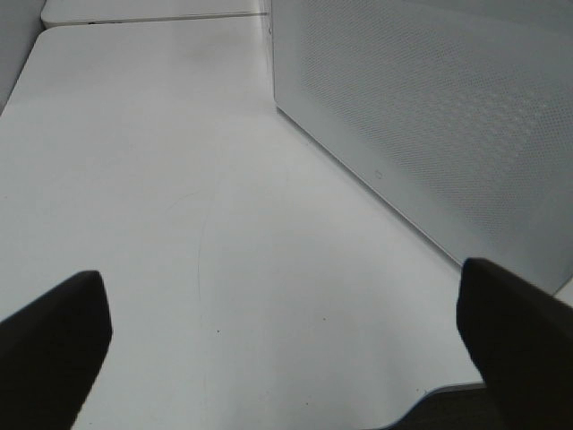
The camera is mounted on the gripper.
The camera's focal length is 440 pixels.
At what distance from the camera does pixel (x=457, y=103) appear?
Estimated at 31.4 cm.
How far apart are pixel (x=84, y=303) and pixel (x=73, y=349) in real space, point to point?
It's about 1.1 cm.
If I'm looking through this camera, how far away is pixel (x=288, y=181)?
Around 48.2 cm.
What is the direct line distance between pixel (x=507, y=347) and pixel (x=89, y=253)?
Just about 40.7 cm.
From where this photo was taken, how far away is pixel (x=73, y=349)?
Approximately 10.3 cm.
am i right that pixel (x=89, y=253) is further from camera than pixel (x=84, y=303)
True or false?
true
